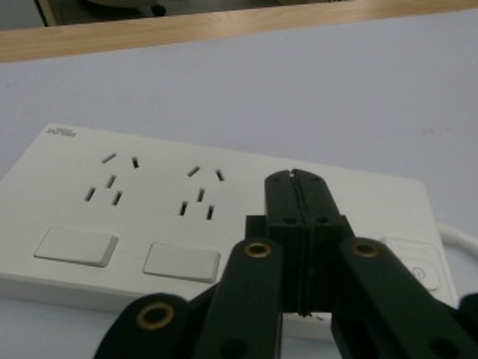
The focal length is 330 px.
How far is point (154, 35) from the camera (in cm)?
33.1
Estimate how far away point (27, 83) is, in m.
0.232
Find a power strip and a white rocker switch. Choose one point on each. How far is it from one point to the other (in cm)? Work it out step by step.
Power strip: at (108, 225), depth ≈ 14.2 cm
White rocker switch: at (72, 246), depth ≈ 13.3 cm
Gap in the image plane ≈ 1.3 cm
Depth gap = 14.2 − 13.3 = 0.9 cm
Distance = √(gap in the image plane² + depth gap²) = √(1.3² + 0.9²) = 1.6 cm
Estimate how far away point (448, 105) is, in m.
0.279
